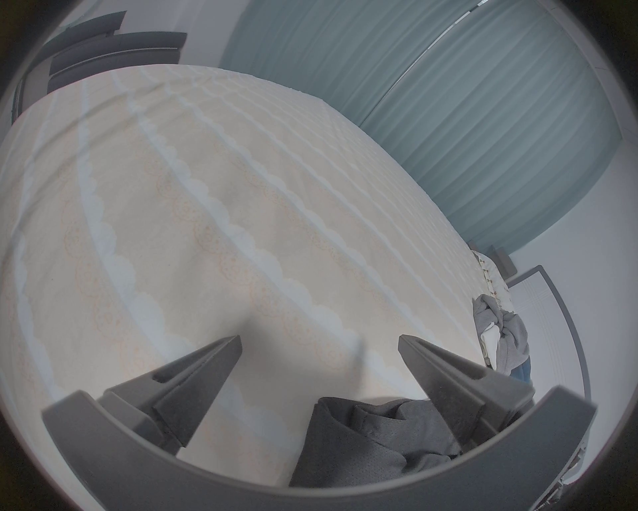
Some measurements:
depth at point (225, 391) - 67 mm
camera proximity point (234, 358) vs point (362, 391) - point (234, 358)
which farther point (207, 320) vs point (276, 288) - point (276, 288)
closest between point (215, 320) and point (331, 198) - point (215, 320)
